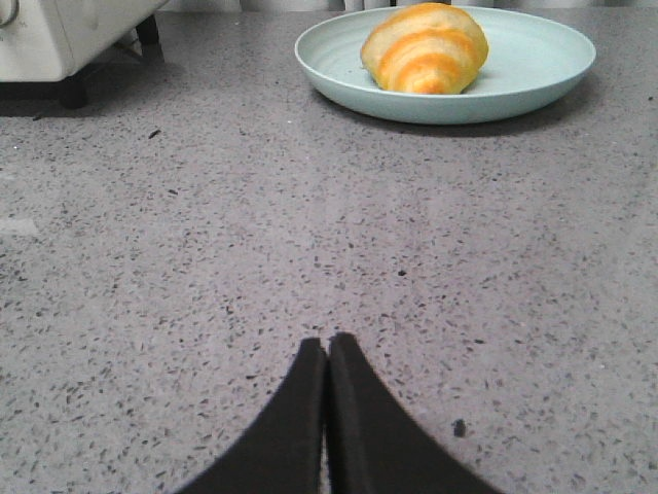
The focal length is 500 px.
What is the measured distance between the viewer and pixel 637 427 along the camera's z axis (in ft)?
0.51

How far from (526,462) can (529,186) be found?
15.4 centimetres

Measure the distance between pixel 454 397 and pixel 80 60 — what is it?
31.5 centimetres

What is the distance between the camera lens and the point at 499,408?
0.530 ft

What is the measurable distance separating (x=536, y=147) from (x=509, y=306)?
13.5 centimetres

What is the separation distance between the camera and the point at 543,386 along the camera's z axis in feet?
0.55

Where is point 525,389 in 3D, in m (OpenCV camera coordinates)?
(0.063, 0.050, 0.167)

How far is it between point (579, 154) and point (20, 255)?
0.955ft

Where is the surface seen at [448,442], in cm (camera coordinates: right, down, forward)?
(3.5, 6.2, 15.3)

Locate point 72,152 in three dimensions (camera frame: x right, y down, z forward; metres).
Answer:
(-0.158, -0.050, 0.307)

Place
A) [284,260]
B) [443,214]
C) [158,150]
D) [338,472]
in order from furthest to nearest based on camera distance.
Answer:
1. [158,150]
2. [443,214]
3. [284,260]
4. [338,472]

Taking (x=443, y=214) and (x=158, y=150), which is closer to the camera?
(x=443, y=214)

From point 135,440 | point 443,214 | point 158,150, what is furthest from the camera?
point 158,150

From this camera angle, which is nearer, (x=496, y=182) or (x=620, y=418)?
(x=620, y=418)

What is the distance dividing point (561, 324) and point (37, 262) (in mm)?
220

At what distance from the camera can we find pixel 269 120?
336 millimetres

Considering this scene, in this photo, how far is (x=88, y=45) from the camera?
0.34m

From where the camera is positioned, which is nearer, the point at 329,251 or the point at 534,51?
the point at 329,251

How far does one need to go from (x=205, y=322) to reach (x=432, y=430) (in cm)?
9.2

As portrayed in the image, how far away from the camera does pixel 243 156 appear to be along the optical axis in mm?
298

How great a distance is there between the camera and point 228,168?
28.8 centimetres

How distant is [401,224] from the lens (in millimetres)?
240

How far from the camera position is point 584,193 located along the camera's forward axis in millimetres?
256
